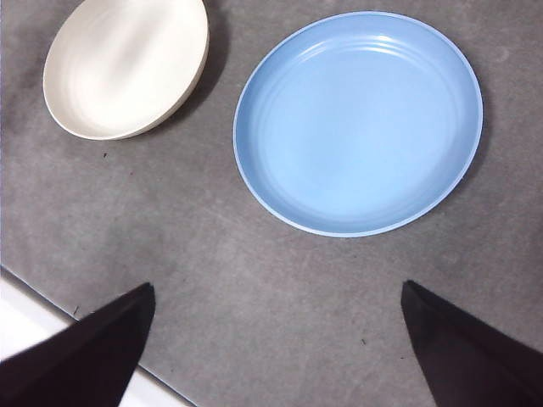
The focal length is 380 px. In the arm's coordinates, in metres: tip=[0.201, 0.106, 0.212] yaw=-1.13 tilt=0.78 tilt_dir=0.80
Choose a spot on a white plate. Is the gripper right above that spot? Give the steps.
White plate: pixel (125, 63)
Where the gripper would land: (358, 322)
Error right in the picture ≈ -0.229 m
Error up in the picture ≈ 0.270 m
Picture right, in the arm's axes = (cos(yaw), sin(yaw)) = (cos(-1.13), sin(-1.13)) = (0.427, -0.904)
Picture up, in the arm's axes = (-sin(yaw), cos(yaw)) = (0.904, 0.427)
Move = error right × picture right + error up × picture up = -0.229 × (0.427, -0.904) + 0.270 × (0.904, 0.427) = (0.146, 0.322) m
Target = tip + move = (0.201, 0.106) + (0.146, 0.322) = (0.347, 0.428) m
Distance to move = √(0.146² + 0.322²) = 0.354 m
Lined up (within 0.02 m)? 0.354 ≥ 0.02, so no
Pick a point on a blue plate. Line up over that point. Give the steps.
Blue plate: pixel (359, 119)
Where the gripper would land: (358, 322)
Error right in the picture ≈ 0.014 m
Error up in the picture ≈ 0.169 m
Picture right, in the arm's axes = (cos(yaw), sin(yaw)) = (cos(-1.13), sin(-1.13)) = (0.427, -0.904)
Picture up, in the arm's axes = (-sin(yaw), cos(yaw)) = (0.904, 0.427)
Move = error right × picture right + error up × picture up = 0.014 × (0.427, -0.904) + 0.169 × (0.904, 0.427) = (0.159, 0.060) m
Target = tip + move = (0.201, 0.106) + (0.159, 0.060) = (0.360, 0.166) m
Distance to move = √(0.159² + 0.060²) = 0.170 m
Lined up before moving (within 0.02 m)? 0.170 ≥ 0.02, so no
